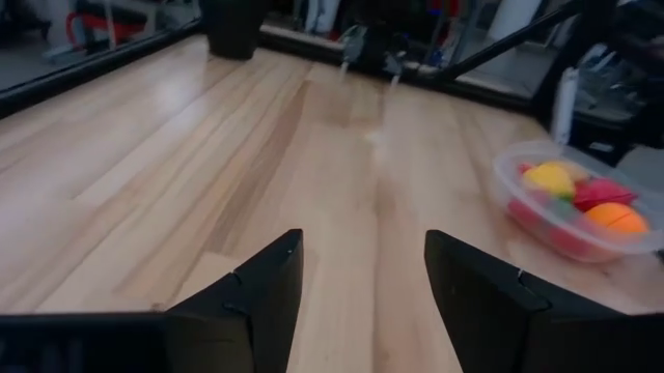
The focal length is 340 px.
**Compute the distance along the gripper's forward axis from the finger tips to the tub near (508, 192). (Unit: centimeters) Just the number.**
27.4

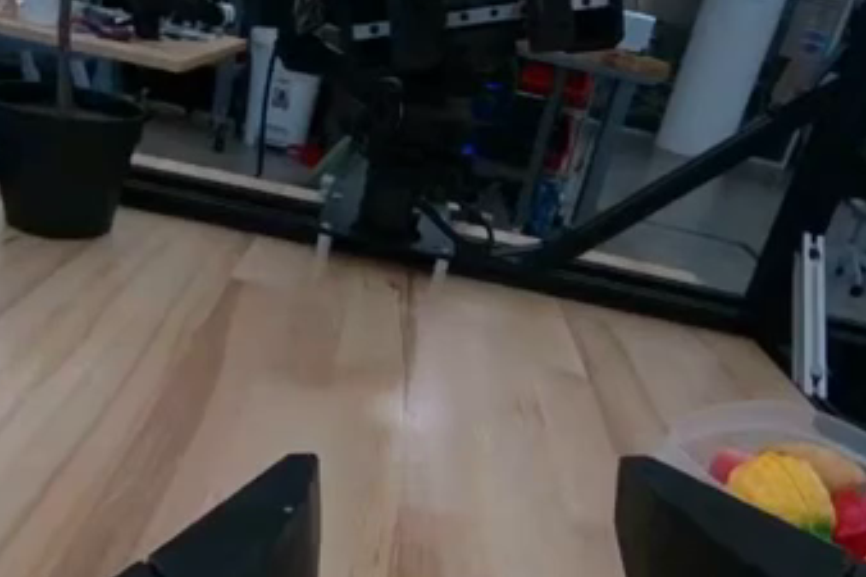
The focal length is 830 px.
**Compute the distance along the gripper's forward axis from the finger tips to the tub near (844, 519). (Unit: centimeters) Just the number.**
28.1

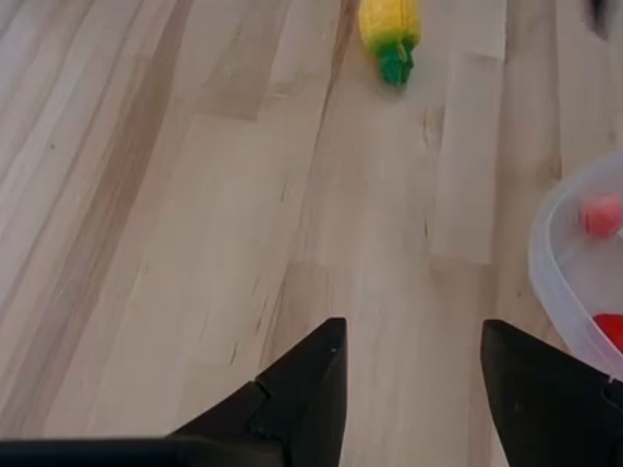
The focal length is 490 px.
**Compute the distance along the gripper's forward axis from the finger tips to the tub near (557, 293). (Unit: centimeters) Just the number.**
17.0

